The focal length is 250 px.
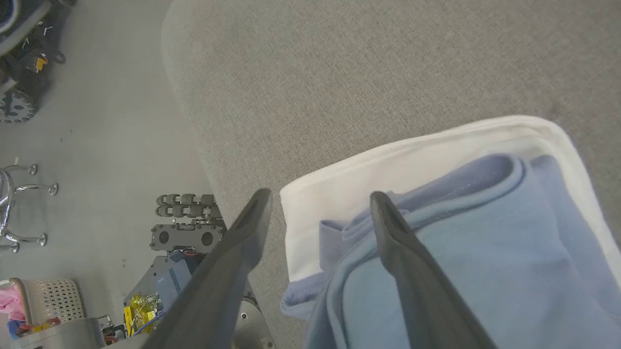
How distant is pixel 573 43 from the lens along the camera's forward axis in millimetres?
139

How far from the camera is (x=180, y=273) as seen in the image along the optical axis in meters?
0.50

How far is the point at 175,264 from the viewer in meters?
0.51

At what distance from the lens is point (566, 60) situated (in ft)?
0.44

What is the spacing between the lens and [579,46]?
0.14 meters

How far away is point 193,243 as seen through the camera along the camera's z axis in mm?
507

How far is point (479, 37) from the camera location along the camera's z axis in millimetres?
148

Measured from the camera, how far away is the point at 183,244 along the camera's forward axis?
51.2 cm

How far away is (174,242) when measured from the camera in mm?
518

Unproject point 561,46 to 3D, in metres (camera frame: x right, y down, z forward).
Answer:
(0.147, -0.075, 0.137)
